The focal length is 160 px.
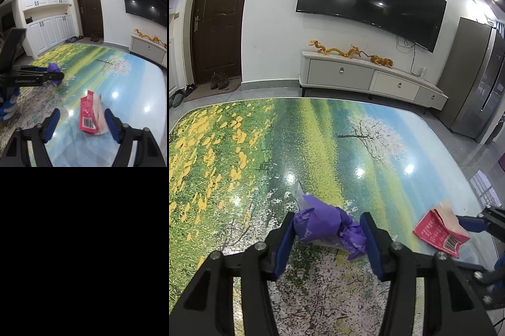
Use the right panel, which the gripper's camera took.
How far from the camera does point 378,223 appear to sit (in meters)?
0.153

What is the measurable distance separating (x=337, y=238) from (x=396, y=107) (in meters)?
1.771

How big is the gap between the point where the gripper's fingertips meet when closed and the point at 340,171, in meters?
0.071

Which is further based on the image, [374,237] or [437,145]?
[437,145]

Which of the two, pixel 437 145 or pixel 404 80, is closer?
pixel 437 145

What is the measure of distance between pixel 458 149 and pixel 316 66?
1688mm

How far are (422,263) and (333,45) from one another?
1680 millimetres

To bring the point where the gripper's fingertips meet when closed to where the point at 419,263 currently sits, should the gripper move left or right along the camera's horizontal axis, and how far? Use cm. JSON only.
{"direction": "right", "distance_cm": 5.2}

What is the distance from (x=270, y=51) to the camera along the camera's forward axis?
1098 mm

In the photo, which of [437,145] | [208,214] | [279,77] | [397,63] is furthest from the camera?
[397,63]

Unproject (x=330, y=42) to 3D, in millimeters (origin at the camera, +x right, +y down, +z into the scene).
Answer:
(-47, -1203, 1169)

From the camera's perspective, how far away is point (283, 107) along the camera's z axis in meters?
0.263

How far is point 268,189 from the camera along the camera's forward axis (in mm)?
154

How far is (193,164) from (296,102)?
0.214m

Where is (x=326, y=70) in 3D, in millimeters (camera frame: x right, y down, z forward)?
(-80, -818, 1147)

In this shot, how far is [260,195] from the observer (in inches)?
5.79

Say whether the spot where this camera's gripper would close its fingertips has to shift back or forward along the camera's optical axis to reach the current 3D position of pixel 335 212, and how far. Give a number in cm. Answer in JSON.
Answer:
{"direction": "back", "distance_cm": 2.6}

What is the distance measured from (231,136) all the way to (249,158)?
61mm

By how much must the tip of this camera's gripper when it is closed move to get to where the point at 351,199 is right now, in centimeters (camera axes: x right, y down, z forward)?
(2.2, -0.6, 3.7)

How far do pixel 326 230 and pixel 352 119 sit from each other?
0.736 feet

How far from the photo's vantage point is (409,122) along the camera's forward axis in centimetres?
32.8

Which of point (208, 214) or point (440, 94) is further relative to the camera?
point (440, 94)

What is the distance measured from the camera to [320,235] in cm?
9.3

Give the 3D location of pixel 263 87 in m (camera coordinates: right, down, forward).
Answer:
(-0.744, -0.844, 1.359)

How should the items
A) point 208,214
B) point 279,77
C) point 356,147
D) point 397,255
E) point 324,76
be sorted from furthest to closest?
point 279,77
point 324,76
point 356,147
point 208,214
point 397,255

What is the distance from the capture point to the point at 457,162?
47.92 inches

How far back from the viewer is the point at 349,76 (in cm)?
123.7
